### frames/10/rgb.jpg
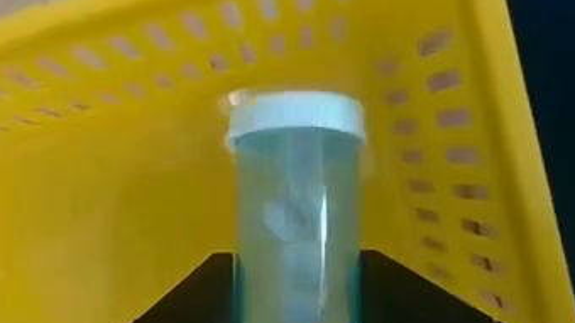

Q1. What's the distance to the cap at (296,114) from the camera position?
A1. Around 10.0cm

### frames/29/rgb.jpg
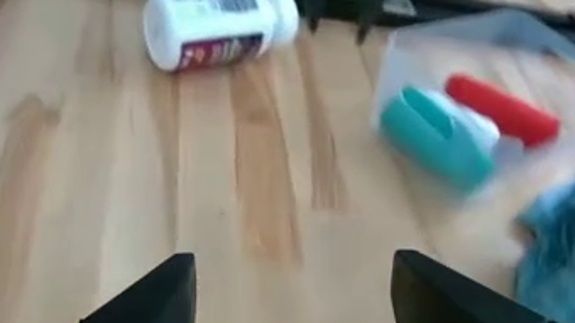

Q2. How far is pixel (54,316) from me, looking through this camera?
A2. Around 30.3cm

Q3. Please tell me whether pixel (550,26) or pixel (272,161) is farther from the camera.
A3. Pixel (550,26)

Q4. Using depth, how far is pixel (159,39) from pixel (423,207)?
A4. Around 25.9cm

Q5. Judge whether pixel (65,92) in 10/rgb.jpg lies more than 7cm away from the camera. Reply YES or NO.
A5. YES

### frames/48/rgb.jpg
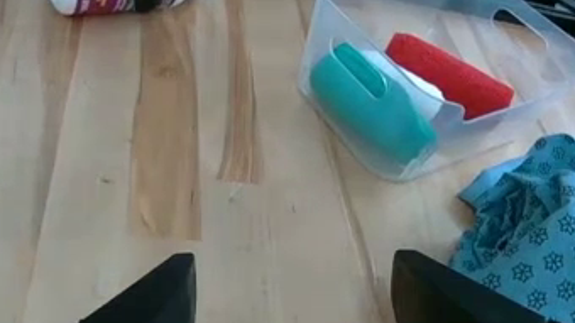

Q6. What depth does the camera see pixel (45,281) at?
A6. Around 26.4cm

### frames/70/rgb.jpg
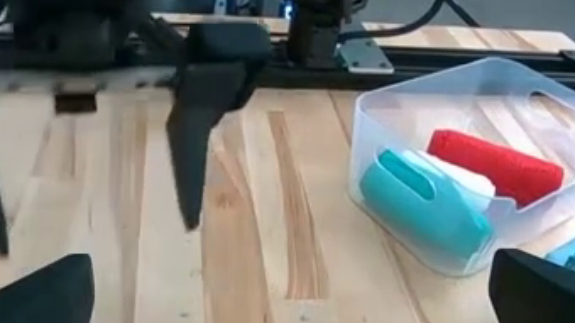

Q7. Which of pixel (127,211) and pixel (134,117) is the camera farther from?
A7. Pixel (134,117)

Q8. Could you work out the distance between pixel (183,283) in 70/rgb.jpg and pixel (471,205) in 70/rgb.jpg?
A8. Around 20.0cm

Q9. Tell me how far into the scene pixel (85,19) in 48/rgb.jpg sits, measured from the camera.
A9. Around 41.8cm

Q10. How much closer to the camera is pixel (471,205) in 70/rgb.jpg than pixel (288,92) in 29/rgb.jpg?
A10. 13.6cm

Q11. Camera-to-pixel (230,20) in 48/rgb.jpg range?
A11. Around 47.3cm

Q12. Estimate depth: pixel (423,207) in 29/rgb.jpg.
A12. Around 44.6cm

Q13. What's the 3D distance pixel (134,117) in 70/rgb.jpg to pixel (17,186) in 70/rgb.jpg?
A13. Around 13.2cm

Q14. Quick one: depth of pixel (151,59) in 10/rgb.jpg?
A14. Around 13.1cm

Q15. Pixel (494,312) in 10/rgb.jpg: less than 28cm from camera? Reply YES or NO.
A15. YES

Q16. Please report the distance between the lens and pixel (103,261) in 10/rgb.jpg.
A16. Around 16.1cm

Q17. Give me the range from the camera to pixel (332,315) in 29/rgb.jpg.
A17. Around 35.3cm

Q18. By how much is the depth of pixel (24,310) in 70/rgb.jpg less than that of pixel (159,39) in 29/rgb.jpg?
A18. 39.0cm

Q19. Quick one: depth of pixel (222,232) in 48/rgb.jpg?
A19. Around 31.8cm

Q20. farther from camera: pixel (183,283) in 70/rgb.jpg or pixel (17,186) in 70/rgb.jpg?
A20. Pixel (17,186) in 70/rgb.jpg

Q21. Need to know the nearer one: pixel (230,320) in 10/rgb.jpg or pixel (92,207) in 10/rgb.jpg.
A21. Pixel (230,320) in 10/rgb.jpg

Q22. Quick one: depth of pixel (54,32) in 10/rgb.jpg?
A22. Around 10.6cm

